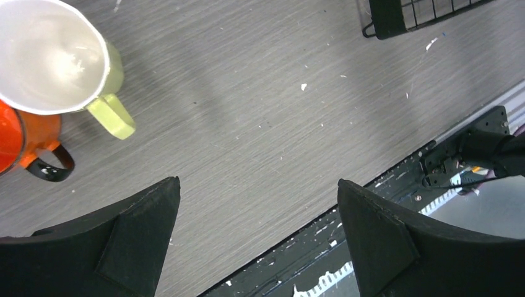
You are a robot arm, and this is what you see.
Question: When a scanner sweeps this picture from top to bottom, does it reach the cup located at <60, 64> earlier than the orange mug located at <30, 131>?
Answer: Yes

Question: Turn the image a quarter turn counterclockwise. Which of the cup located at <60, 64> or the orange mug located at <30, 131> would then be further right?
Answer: The orange mug

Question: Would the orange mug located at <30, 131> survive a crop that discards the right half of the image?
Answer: Yes

